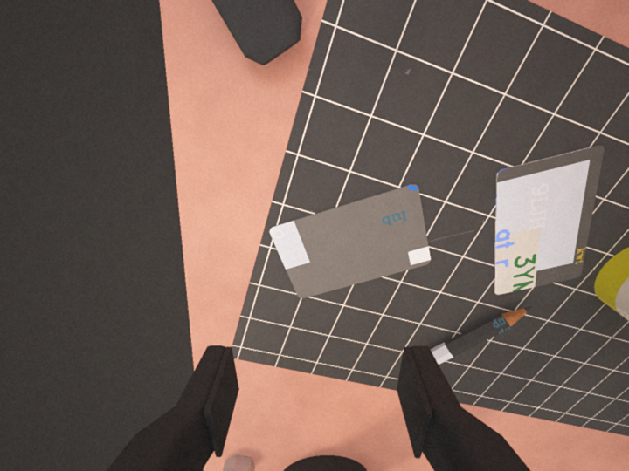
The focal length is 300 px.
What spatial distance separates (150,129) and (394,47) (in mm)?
874

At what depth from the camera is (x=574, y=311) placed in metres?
0.205

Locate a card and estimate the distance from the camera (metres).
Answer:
(354, 242), 0.175 metres

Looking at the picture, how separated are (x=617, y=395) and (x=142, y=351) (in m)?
1.397

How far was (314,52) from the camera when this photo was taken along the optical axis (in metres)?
0.131

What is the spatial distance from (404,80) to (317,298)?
0.133 m

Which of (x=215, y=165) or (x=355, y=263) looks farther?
(x=355, y=263)

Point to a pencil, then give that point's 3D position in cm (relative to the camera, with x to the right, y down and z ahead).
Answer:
[477, 335], at (11.0, 6.8, 20.1)

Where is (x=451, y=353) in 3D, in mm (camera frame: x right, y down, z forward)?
(95, 82, 206)

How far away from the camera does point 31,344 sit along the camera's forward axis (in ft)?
3.865

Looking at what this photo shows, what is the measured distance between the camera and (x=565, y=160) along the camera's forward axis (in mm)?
156

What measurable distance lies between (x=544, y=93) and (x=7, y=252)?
141.6 centimetres

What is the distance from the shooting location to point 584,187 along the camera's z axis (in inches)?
6.42

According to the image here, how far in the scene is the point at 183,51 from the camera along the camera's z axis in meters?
0.130

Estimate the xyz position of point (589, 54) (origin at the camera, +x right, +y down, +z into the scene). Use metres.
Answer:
(0.124, -0.082, 0.135)

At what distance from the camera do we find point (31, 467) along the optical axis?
5.162 feet

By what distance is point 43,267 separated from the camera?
1017mm

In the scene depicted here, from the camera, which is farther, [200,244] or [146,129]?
[146,129]
